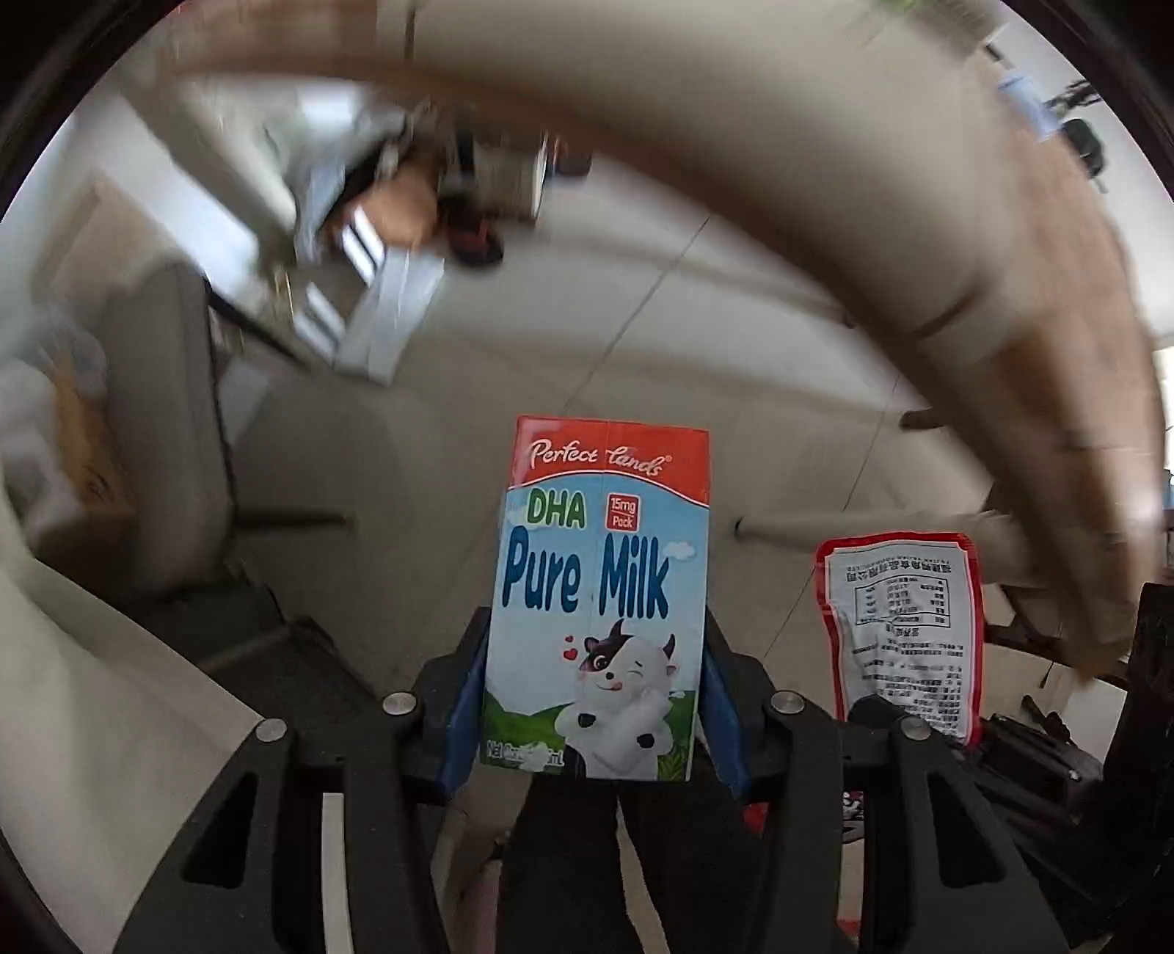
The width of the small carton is 4.7 centimeters.
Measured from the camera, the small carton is 9.2 centimeters away.
